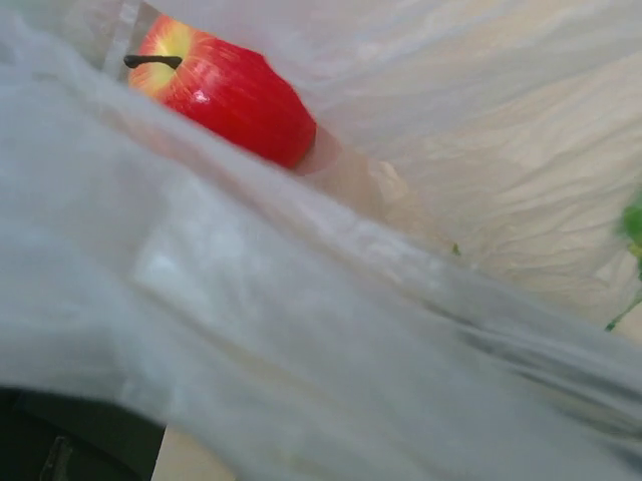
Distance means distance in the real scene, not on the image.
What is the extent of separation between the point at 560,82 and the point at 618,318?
0.288 feet

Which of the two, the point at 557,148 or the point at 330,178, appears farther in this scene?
the point at 330,178

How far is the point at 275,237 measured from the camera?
0.585 ft

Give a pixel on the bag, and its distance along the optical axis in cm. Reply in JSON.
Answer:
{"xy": [302, 332], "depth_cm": 16.8}

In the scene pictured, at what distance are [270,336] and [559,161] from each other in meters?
0.131

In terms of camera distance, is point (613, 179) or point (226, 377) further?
point (226, 377)

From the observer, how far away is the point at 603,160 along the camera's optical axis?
0.132m

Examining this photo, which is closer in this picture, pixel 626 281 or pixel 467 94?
pixel 626 281

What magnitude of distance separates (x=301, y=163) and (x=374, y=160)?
0.038 metres

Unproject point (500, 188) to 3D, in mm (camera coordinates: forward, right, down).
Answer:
(146, 66, -20)

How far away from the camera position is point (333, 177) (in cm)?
17.8

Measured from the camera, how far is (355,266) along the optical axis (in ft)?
0.540

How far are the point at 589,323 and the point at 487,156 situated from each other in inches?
2.74

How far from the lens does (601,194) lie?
131 millimetres

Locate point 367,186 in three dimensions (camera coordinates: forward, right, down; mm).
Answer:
(169, 19, -24)

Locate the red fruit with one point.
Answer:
(226,90)

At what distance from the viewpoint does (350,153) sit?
17.6 cm

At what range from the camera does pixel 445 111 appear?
6.56 inches

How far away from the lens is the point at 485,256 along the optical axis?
0.135 meters
